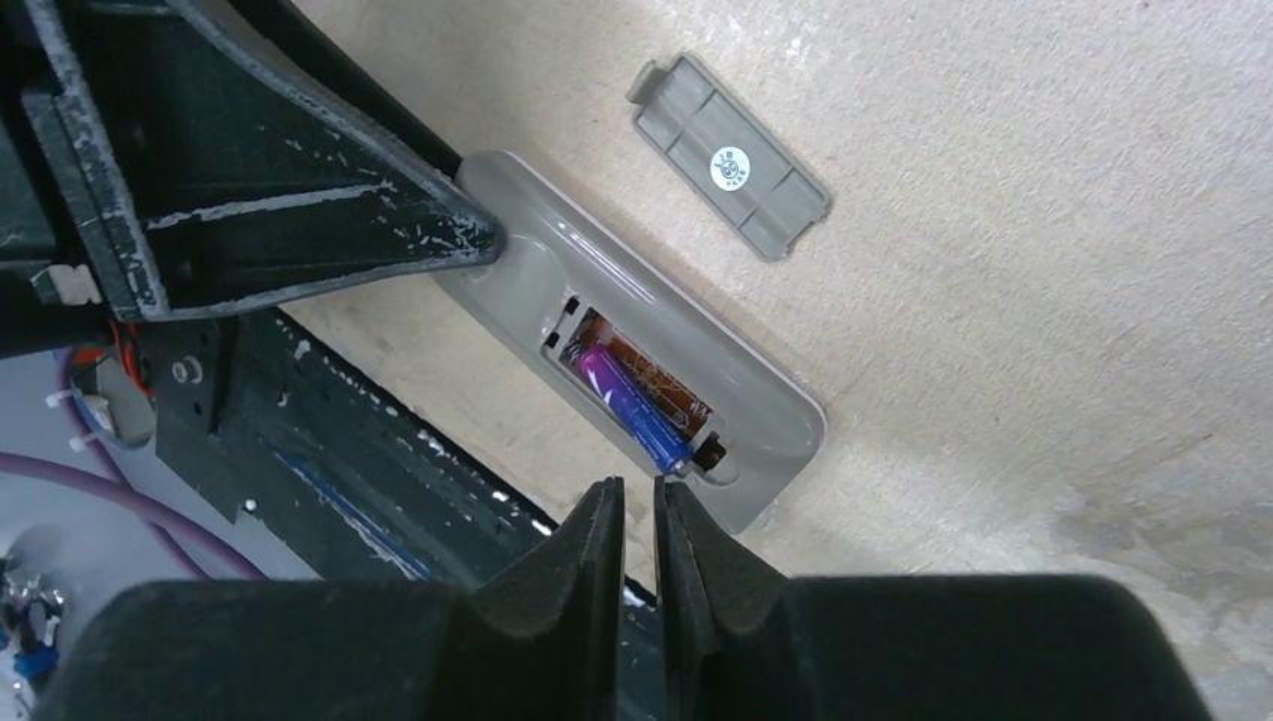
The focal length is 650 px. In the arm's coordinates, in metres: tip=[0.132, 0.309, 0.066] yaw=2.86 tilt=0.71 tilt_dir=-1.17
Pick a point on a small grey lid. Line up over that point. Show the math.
Small grey lid: pixel (695, 123)
Where the gripper would land: (706, 431)
Error right in the picture ~ -0.011 m
Error up in the picture ~ 0.080 m
Picture right, in the arm's axes = (cos(yaw), sin(yaw)) = (cos(2.86), sin(2.86)) = (-0.961, 0.278)
Picture up, in the arm's axes = (-sin(yaw), cos(yaw)) = (-0.278, -0.961)
Move = error right * picture right + error up * picture up = -0.011 * (-0.961, 0.278) + 0.080 * (-0.278, -0.961) = (-0.012, -0.080) m
Target = tip + move = (0.132, 0.309) + (-0.012, -0.080) = (0.120, 0.229) m
Distance to move = sqrt((-0.012)**2 + (-0.080)**2) = 0.081 m
Lined up before moving (within 0.02 m)? 0.081 >= 0.02, so no
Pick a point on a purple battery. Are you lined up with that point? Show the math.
Purple battery: pixel (598, 367)
Where the gripper would land: (706, 431)
Error right in the picture ~ -0.032 m
Error up in the picture ~ 0.015 m
Picture right, in the arm's axes = (cos(yaw), sin(yaw)) = (cos(2.86), sin(2.86)) = (-0.961, 0.278)
Picture up, in the arm's axes = (-sin(yaw), cos(yaw)) = (-0.278, -0.961)
Move = error right * picture right + error up * picture up = -0.032 * (-0.961, 0.278) + 0.015 * (-0.278, -0.961) = (0.027, -0.023) m
Target = tip + move = (0.132, 0.309) + (0.027, -0.023) = (0.159, 0.286) m
Distance to move = sqrt(0.027**2 + (-0.023)**2) = 0.035 m
Lined up (within 0.02 m)? 0.035 >= 0.02, so no
